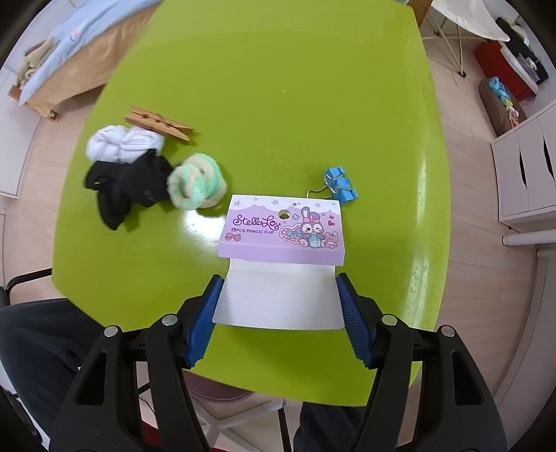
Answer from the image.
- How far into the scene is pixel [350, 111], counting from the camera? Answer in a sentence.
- Measured from the camera, pixel [350, 111] is 15.5 cm away.
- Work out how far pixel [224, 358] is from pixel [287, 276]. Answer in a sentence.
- Pixel [287, 276] lies at a distance from pixel [224, 358] of about 9.3 cm.
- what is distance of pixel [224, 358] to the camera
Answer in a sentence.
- The distance between the lens and pixel [224, 358] is 13.8 cm.
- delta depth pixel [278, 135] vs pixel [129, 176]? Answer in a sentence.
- From the camera, pixel [278, 135] is more distant than pixel [129, 176] by 3.4 cm.
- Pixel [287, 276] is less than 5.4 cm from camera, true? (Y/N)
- N
